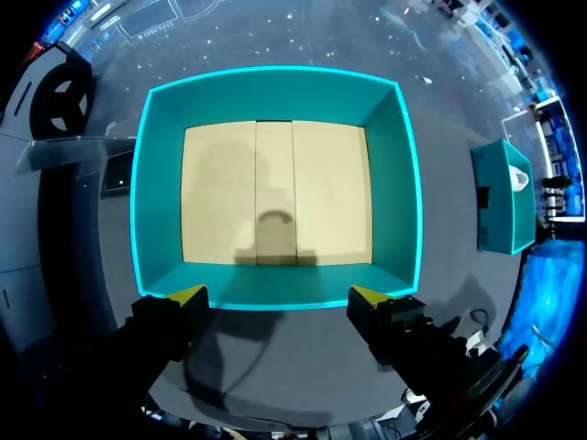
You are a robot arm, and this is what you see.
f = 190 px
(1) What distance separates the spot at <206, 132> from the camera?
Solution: Estimated at 32.5 cm.
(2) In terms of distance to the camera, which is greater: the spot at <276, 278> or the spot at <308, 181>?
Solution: The spot at <308, 181> is more distant.
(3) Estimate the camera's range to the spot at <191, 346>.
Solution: 33.3 cm or so.
